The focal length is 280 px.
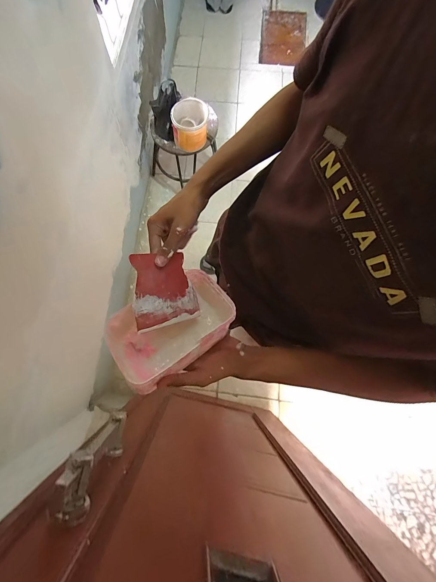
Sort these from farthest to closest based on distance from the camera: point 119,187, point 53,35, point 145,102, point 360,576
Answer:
point 145,102 → point 119,187 → point 53,35 → point 360,576

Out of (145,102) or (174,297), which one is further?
(145,102)

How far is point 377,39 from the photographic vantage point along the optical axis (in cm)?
19.1

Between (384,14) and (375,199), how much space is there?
0.428 ft

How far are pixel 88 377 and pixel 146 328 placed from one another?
93.2 cm

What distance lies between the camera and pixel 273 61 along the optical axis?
5.975 ft

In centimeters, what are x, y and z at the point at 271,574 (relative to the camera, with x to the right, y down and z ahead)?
(5.8, 34.1, 42.7)

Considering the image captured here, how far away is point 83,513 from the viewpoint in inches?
15.76

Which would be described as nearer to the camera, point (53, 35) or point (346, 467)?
point (53, 35)

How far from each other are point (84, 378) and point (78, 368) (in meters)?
0.067

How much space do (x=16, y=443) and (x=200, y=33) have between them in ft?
8.267

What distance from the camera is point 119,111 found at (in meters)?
0.977

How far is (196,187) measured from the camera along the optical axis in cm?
39.9

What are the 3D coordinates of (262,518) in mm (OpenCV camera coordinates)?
(65, 374, 566)

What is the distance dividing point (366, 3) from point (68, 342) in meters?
1.109

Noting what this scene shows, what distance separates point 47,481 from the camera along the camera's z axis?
432mm

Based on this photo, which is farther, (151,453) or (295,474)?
(295,474)

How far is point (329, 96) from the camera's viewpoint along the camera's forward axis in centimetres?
24.1

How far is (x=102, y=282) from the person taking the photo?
1.145m

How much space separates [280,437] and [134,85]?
1.514 meters

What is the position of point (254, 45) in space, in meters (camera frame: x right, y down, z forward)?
(0.256, -1.799, 1.797)

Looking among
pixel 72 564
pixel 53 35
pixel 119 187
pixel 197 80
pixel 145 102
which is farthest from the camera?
pixel 197 80

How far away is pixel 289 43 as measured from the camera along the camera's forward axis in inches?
72.85
